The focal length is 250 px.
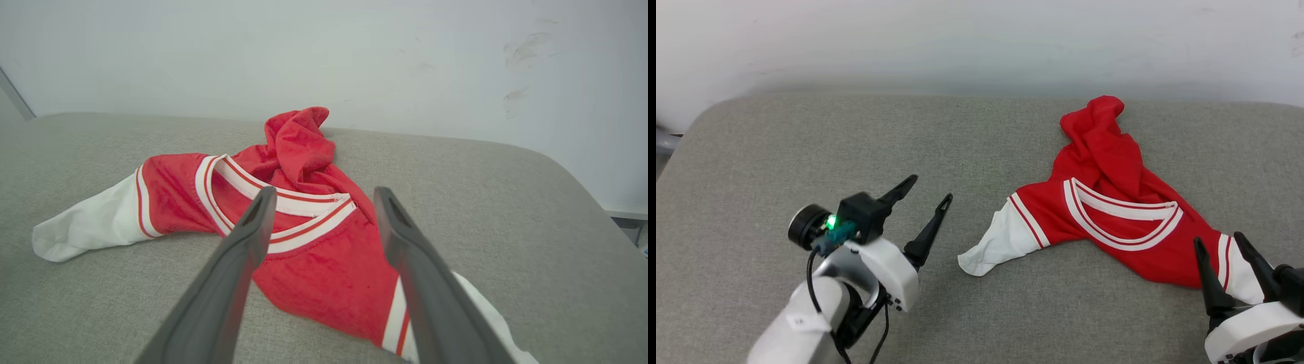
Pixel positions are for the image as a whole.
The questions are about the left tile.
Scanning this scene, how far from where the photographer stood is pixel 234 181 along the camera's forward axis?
25.7cm

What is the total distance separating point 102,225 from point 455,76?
2.092 feet

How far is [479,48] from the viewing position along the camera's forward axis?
1.590 feet

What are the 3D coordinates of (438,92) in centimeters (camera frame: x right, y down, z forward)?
(26.0, -19.7, 55.1)

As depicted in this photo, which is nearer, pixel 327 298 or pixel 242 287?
pixel 242 287

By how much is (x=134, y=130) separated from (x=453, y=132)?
681 millimetres

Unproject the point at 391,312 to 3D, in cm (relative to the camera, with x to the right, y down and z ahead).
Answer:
(4.6, 8.9, 16.3)

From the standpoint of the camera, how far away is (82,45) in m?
0.625

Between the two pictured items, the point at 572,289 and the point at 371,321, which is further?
the point at 572,289

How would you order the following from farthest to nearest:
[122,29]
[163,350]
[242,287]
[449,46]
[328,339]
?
[122,29]
[449,46]
[328,339]
[242,287]
[163,350]

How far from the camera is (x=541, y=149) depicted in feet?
1.920

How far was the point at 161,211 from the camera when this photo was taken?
0.233 m

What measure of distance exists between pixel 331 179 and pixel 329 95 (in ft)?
1.283

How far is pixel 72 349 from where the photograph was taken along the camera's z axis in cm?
17.5

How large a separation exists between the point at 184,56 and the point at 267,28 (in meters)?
0.233

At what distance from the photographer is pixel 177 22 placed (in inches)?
21.74

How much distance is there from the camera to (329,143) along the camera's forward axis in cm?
33.5
